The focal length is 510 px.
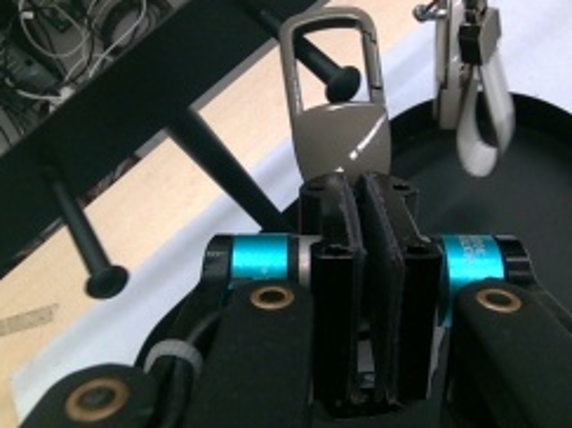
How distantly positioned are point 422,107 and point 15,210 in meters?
0.213

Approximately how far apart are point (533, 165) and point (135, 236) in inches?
10.14

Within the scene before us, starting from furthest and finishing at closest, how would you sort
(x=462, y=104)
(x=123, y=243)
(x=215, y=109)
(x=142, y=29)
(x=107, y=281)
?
(x=142, y=29) > (x=215, y=109) > (x=123, y=243) > (x=462, y=104) > (x=107, y=281)

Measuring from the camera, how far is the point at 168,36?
12.2 centimetres

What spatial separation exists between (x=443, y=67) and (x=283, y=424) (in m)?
0.164

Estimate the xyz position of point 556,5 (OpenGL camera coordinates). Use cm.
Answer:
(16.9, 13.0, -30.6)

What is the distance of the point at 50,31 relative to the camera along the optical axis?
1444 millimetres

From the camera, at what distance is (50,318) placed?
0.353m

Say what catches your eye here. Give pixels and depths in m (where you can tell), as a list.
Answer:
- grey carabiner clip (340, 111)
- black rack (194, 29): 0.124 m

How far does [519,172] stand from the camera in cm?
27.4

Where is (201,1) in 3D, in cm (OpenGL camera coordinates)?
(-2.0, 5.1, -12.1)

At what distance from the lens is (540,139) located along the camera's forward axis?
274 millimetres

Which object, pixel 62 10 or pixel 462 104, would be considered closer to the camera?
pixel 462 104

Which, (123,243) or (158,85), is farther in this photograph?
(123,243)

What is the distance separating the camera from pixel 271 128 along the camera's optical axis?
36.2 centimetres

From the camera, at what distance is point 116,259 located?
35.6 centimetres

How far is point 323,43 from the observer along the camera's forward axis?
37.4 cm

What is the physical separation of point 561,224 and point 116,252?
0.278 metres
